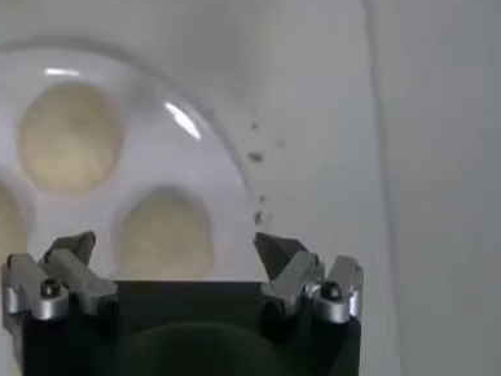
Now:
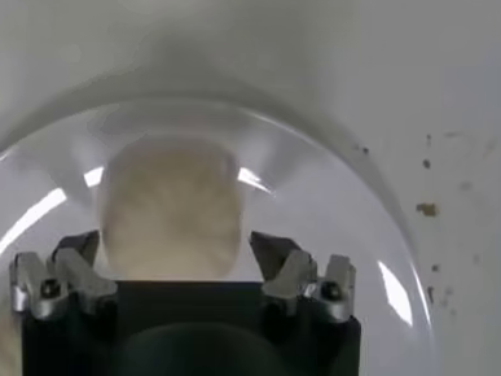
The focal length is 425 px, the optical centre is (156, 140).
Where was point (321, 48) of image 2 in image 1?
[185, 38]
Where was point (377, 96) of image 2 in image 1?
[222, 75]
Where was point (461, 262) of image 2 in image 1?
[279, 197]
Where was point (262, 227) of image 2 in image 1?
[136, 157]
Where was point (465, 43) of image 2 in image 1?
[282, 47]
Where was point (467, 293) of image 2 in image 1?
[283, 220]
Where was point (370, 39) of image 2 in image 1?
[219, 36]
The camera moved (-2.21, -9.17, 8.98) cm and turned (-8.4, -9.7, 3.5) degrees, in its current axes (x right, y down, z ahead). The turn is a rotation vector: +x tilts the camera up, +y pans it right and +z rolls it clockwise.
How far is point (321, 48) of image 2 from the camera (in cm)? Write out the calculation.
Match in image 1: (185, 38)
Lens distortion: small
With the camera's turn undone = (185, 38) rotated by (8.4, 9.7, -3.5) degrees = (253, -39)
Shift in y = -39 − 48 = -87 px
Pixels from centre = -39 − 140 = -179 px
Depth = (focal length × move down − pixels from centre × move ahead) ÷ shift = (425 × (-9.17) − (-179) × 8.98) ÷ (-87) = (-3897.25 − (-1607.42)) ÷ (-87) = -2289.83 ÷ (-87) = 26.3 cm
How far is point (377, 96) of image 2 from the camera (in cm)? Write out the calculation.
Match in image 1: (222, 75)
Lens distortion: small
With the camera's turn undone = (222, 75) rotated by (8.4, 9.7, -3.5) degrees = (296, -2)
Shift in y = -2 − 96 = -98 px
Pixels from centre = -2 − 140 = -142 px
Depth = (focal length × move down − pixels from centre × move ahead) ÷ shift = (425 × (-9.17) − (-142) × 8.98) ÷ (-98) = (-3897.25 − (-1275.16)) ÷ (-98) = -2622.09 ÷ (-98) = 26.8 cm
